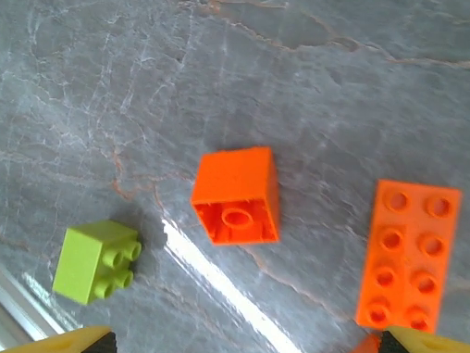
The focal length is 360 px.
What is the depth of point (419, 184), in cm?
15.4
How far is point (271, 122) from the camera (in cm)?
16.7
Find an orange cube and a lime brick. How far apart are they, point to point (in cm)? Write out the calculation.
Orange cube: pixel (237, 195), depth ≈ 14.1 cm
Lime brick: pixel (98, 258), depth ≈ 15.8 cm
Gap across the image ≈ 6.7 cm
Depth gap = 15.8 − 14.1 = 1.7 cm
Distance = √(gap across the image² + depth gap²) = √(6.7² + 1.7²) = 6.9 cm
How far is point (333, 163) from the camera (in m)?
0.162
